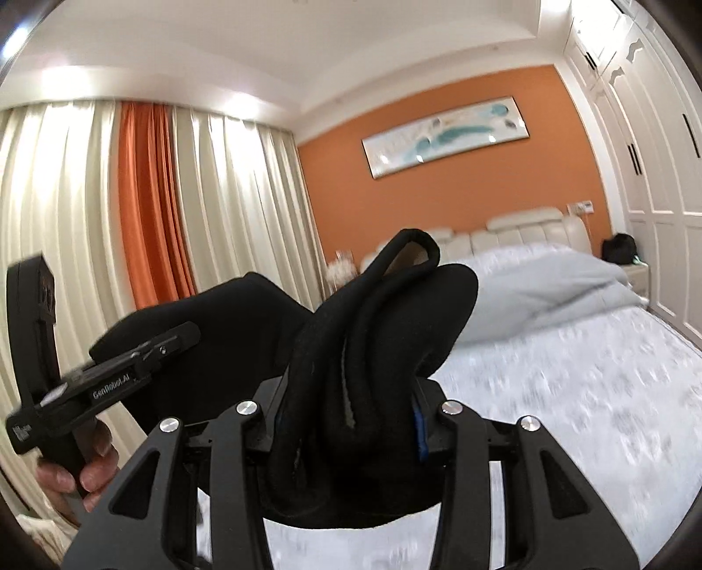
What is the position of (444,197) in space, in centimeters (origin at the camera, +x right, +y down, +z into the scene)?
(76.5, -70.1, 200.4)

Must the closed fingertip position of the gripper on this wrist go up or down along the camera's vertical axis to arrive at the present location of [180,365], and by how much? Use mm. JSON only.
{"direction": "down", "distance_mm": 23}

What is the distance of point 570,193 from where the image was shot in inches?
58.33

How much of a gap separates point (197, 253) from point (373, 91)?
2028 millimetres

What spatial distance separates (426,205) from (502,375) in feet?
5.416

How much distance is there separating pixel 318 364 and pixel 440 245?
1980mm

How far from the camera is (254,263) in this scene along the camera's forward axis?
196.1 cm

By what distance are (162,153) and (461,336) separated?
2.012 meters

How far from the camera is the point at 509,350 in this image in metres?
0.870

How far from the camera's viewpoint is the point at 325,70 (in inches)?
69.02

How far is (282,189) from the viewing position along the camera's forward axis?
236.0cm

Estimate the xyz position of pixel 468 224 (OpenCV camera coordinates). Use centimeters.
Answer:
(94.0, -47.8, 194.3)

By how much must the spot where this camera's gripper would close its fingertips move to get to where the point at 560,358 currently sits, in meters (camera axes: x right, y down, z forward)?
(0.713, 0.209, 0.551)

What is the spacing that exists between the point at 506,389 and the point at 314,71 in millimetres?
2486

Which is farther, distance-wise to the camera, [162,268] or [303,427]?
[162,268]

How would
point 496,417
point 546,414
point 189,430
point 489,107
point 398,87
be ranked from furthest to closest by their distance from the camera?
point 398,87, point 489,107, point 496,417, point 546,414, point 189,430

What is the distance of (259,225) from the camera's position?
2066 mm

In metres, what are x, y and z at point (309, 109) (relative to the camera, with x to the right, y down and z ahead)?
(-0.386, -1.691, 2.194)

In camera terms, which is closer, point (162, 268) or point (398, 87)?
point (162, 268)

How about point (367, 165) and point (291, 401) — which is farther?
point (367, 165)

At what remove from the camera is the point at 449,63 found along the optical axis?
1.573m

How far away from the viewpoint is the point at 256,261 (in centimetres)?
197.4

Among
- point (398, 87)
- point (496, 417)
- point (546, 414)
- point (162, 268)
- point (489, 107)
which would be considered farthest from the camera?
point (398, 87)

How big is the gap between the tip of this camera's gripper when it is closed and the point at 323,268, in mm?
2622

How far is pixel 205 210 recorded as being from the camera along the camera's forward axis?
1.633 meters

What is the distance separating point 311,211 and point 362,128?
99.1 cm

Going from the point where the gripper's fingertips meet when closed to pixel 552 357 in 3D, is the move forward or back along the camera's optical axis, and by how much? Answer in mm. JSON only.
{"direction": "forward", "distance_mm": 575}
